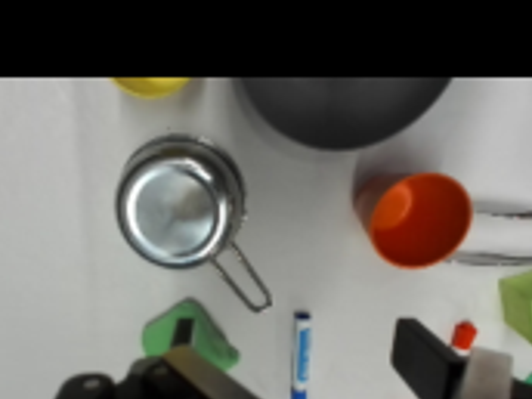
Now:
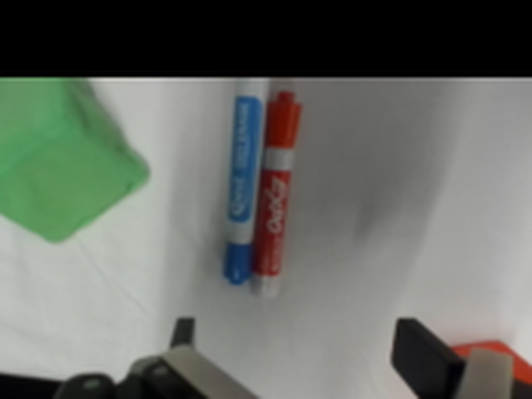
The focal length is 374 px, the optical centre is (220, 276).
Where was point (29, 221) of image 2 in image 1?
hidden
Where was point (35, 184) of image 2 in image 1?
hidden
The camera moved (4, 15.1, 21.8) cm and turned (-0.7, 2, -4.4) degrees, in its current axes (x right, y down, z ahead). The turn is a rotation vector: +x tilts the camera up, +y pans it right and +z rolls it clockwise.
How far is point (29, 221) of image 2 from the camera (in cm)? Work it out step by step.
Same point in image 1: hidden, so can't triangulate
Depth: about 21.7 cm
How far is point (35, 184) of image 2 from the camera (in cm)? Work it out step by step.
Same point in image 1: hidden, so can't triangulate
Depth: about 19.8 cm
